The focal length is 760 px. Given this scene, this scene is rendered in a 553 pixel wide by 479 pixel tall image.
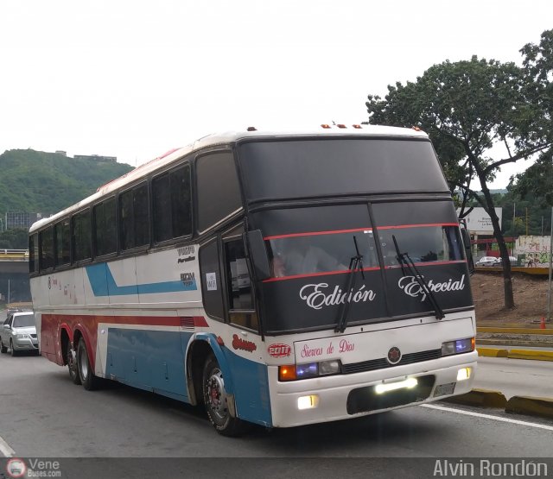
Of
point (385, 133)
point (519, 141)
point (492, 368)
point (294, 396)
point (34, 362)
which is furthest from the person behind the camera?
point (519, 141)

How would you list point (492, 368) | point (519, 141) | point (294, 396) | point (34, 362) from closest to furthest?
point (294, 396), point (492, 368), point (34, 362), point (519, 141)

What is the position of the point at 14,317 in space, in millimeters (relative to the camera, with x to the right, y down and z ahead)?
(-9291, 2755, 26906)

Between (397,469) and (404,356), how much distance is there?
4.11 feet

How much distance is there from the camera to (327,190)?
7.75 meters

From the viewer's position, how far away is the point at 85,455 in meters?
8.19

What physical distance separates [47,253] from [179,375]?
835 centimetres

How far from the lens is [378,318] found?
750 centimetres

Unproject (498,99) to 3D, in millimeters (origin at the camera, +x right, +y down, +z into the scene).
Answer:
(9604, -6042, 32781)

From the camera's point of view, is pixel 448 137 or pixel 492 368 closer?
pixel 492 368

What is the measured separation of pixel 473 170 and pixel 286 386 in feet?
101

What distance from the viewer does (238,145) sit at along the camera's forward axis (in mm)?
7840

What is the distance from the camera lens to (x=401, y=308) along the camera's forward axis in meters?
7.66

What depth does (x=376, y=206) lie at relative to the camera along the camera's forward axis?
309 inches

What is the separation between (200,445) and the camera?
835 cm

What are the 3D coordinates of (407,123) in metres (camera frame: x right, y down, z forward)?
(5.97, -5.28, 34.66)

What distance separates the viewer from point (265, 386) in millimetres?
7297

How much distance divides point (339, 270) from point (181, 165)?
2911 millimetres

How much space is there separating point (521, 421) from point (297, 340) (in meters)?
2.93

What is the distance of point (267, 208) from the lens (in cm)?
743

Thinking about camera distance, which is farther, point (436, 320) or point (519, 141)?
point (519, 141)

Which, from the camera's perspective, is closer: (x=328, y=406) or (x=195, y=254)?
(x=328, y=406)

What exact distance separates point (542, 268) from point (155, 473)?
36.0m
